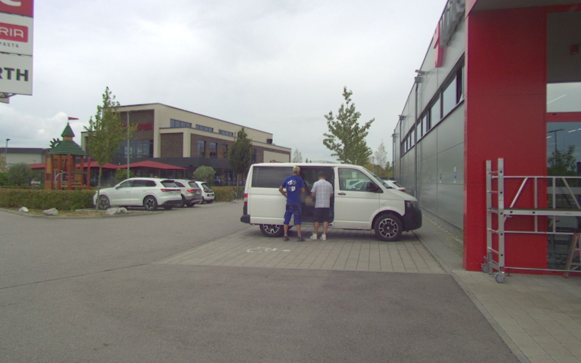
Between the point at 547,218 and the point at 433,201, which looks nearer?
the point at 547,218

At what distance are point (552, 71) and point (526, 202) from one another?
1997 mm

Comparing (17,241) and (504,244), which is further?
(17,241)

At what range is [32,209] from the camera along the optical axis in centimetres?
2126

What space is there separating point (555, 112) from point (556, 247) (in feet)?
6.54

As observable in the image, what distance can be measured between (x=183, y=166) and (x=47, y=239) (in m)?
25.6

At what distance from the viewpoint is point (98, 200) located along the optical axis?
61.2 feet

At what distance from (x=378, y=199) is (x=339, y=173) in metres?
2.03

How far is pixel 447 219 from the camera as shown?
12.1 metres

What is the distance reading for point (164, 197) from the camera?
20.5 metres

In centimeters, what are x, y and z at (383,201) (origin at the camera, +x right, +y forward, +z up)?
(230, 1019, -47)

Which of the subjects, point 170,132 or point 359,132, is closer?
point 359,132

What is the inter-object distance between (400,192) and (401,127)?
74.3 ft

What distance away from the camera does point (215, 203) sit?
2948 cm

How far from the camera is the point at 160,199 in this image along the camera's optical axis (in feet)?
66.9

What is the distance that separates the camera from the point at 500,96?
20.8ft

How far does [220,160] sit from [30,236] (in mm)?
35629

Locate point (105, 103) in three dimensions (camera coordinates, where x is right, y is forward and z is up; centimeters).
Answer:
(-890, 1890, 363)

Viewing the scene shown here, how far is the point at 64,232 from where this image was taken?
11878 millimetres

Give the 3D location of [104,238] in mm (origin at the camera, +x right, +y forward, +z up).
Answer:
(-4895, 10453, -1470)

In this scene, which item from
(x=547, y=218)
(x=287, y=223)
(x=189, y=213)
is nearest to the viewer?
(x=547, y=218)

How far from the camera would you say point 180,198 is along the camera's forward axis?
70.7 ft

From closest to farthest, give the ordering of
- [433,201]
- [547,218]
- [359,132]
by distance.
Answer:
1. [547,218]
2. [433,201]
3. [359,132]
